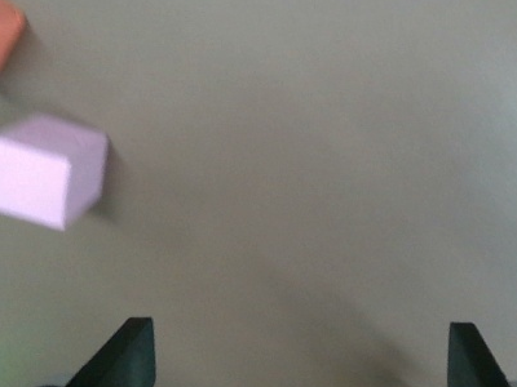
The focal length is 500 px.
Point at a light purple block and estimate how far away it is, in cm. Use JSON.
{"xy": [47, 160], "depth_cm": 37.0}
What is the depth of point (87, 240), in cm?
46.6
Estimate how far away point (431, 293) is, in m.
0.47
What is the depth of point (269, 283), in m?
0.47
